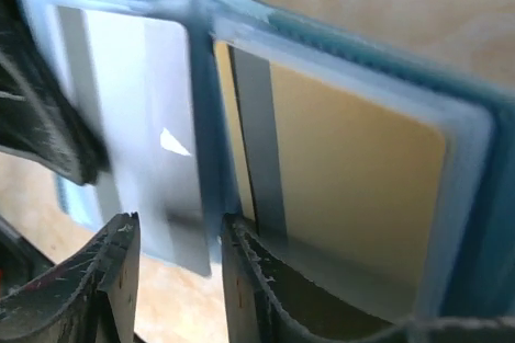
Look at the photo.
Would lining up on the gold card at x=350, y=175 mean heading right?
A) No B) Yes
B) Yes
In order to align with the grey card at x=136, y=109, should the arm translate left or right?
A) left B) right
A) left
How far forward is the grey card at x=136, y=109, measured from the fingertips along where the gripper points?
1.7 cm.
